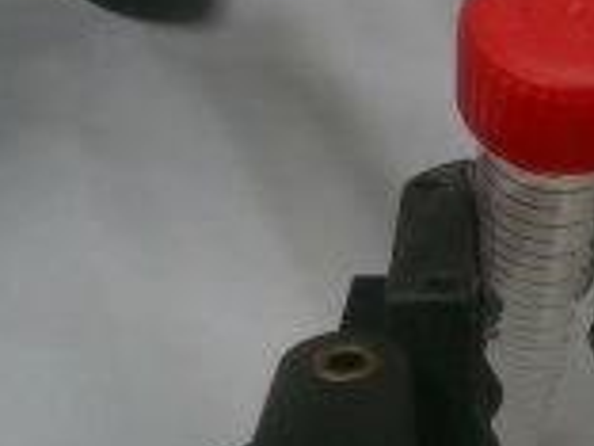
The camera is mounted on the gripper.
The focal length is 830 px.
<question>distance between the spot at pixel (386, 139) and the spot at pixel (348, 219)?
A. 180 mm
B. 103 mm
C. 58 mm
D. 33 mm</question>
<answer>D</answer>
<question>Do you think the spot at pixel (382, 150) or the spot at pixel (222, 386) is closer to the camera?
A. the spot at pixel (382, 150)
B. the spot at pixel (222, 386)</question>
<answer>B</answer>
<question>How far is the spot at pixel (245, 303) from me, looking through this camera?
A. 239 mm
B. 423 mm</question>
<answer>A</answer>
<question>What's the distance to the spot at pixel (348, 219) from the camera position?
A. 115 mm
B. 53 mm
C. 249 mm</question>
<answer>C</answer>
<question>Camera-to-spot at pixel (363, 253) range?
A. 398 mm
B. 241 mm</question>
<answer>B</answer>
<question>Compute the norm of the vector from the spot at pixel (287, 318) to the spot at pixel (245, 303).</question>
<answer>13 mm</answer>
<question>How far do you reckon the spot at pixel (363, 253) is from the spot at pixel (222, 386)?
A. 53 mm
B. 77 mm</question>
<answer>A</answer>
